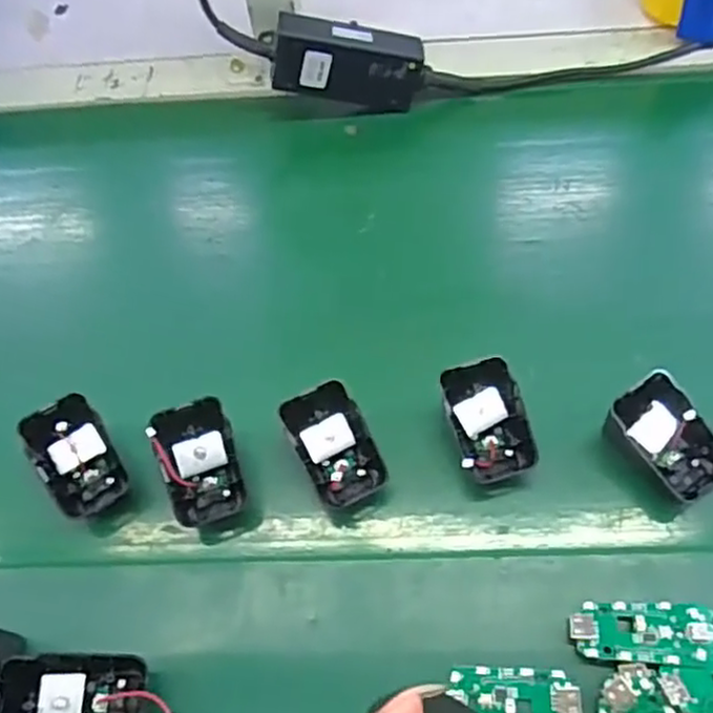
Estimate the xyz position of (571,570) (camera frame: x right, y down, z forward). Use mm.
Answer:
(115, 115, 377)

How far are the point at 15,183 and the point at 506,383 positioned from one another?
1.454 feet

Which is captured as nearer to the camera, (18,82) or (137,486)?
(137,486)

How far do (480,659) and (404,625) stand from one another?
0.042 meters

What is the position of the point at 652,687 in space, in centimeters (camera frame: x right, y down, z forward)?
(14.2, 15.9, 33.7)

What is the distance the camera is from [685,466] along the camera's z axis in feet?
1.325

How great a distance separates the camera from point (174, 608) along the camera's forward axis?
39.2cm

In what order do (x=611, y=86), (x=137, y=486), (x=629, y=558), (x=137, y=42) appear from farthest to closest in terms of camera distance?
1. (x=137, y=42)
2. (x=611, y=86)
3. (x=137, y=486)
4. (x=629, y=558)

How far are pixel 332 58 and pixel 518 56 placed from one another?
174 mm

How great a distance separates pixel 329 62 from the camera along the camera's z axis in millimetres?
557

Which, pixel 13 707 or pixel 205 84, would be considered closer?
pixel 13 707

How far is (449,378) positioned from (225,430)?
0.445 feet

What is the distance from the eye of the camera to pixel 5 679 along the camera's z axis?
33.9cm

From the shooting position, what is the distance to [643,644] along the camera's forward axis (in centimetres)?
34.9

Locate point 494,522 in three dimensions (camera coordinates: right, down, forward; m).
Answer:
(0.079, 0.095, 0.408)

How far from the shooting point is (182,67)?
649 millimetres

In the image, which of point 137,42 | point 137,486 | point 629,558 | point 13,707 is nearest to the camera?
point 13,707

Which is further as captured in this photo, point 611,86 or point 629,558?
point 611,86

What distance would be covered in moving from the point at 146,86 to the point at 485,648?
536mm

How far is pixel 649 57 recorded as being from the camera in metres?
0.598

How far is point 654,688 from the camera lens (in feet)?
1.103

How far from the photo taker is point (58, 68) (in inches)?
26.10

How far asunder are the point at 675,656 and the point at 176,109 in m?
0.573
